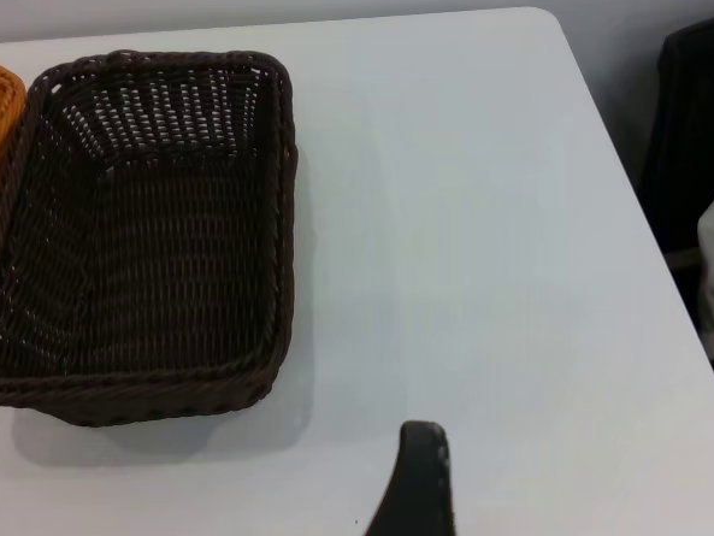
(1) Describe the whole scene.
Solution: An empty, dark brown woven basket sits on the left side of a plain white tabletop, with a bit of an orange object visible at the left edge. The rest of the table is mostly bare, and a dark, blurry tip, likely part of the gripper, pokes in from the bottom. Beyond the table's right edge are a grey floor and some dark and pale objects that are only partly in view.
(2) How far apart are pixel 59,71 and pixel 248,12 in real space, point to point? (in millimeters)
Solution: 227 mm
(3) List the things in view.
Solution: In view are a dark woven basket, part of an orange object, a white table, a dark gripper tip, a grey floor, and partly visible dark and pale objects at the right edge.
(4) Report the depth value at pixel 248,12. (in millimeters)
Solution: 747 mm
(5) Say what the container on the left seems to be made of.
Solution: It seems to be made of woven wicker or a plastic imitation of it.
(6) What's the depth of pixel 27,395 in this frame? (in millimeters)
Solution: 406 mm
